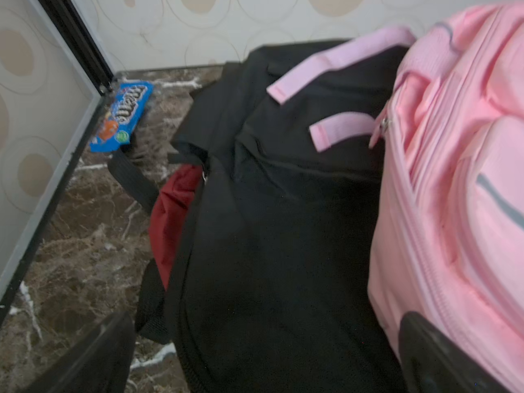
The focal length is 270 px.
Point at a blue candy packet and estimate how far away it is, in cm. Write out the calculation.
Location: (134, 91)
Edge pixels: (105, 151), (141, 81)
Size in pixels = sqrt((141 - 105)**2 + (151 - 81)**2) = 79 px
Actual size ~ 12.2 cm
Depth = focal length * actual size / size in pixels = 270 * 12.2 / 79 = 41.7 cm
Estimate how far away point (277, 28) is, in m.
0.453
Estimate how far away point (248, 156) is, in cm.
25.5
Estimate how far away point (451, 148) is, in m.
0.168
